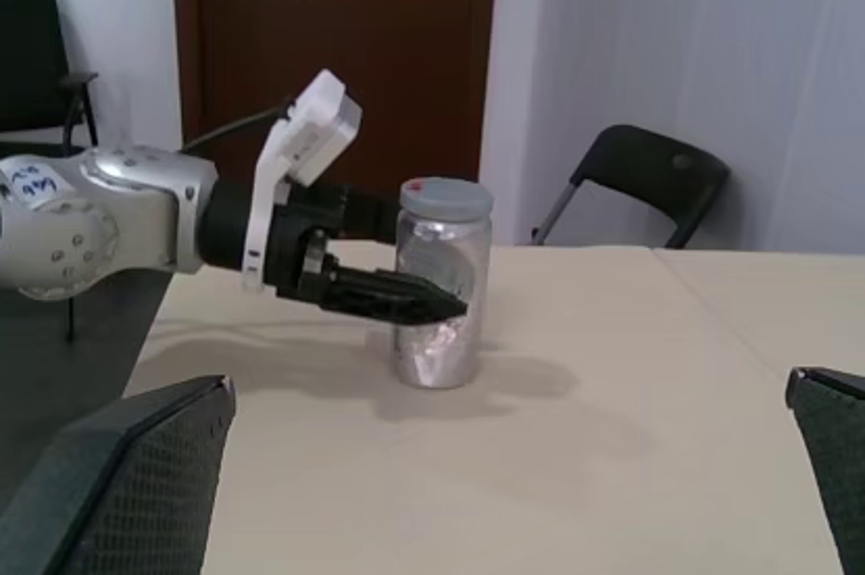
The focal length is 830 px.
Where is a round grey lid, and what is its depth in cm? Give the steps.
Pixel: (438, 198)
Edge pixels: (401, 194), (492, 204)
Size in pixels = √((492 - 401)² + (204 - 194)²) = 92 px
Real size ≈ 4.9 cm
Depth = focal length × real size / size in pixels = 830 × 4.9 / 92 = 44.2 cm
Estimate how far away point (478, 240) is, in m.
0.440
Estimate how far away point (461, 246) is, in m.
0.435
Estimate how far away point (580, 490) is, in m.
0.390
